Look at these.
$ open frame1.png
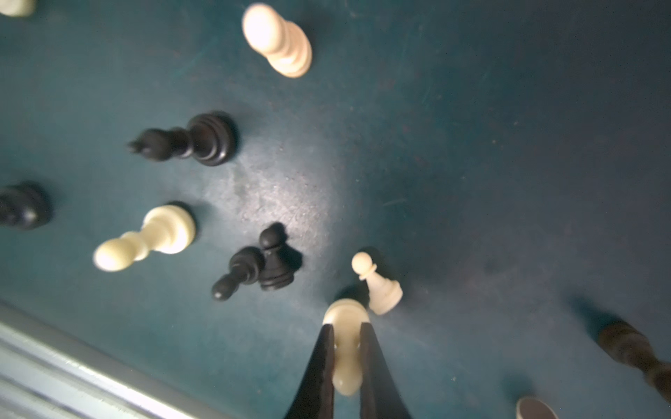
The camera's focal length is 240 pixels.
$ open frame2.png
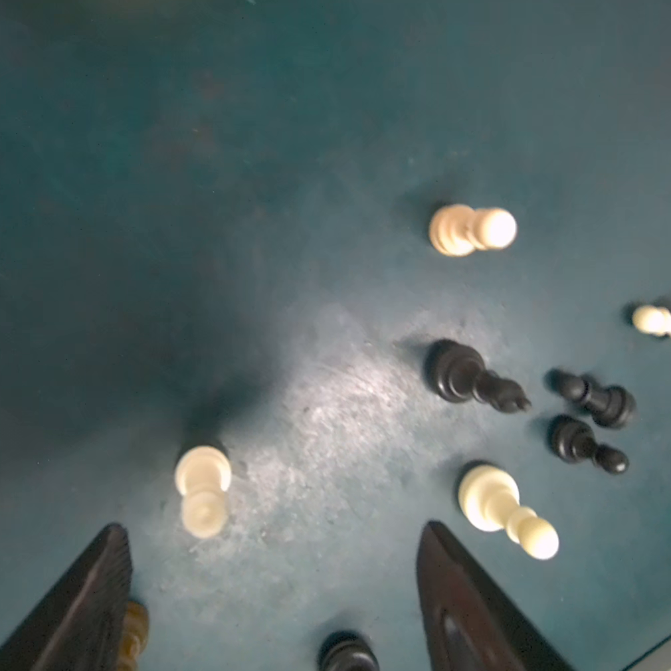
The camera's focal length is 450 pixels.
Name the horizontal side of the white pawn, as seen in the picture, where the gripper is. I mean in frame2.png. left
